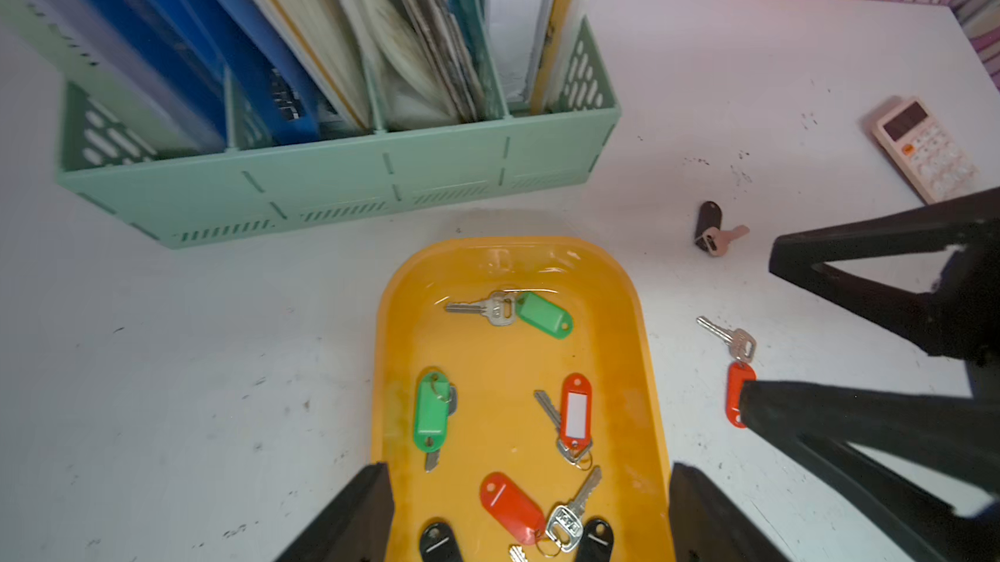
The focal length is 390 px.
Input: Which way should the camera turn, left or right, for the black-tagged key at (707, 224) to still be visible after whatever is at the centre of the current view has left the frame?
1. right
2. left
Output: 1.
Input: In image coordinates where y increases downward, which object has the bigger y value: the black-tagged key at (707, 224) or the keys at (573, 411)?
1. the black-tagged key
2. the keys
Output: 2.
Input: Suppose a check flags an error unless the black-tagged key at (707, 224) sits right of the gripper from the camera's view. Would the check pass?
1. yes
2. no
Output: 1.
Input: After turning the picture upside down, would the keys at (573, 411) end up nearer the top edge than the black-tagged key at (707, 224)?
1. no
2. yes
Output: 2.
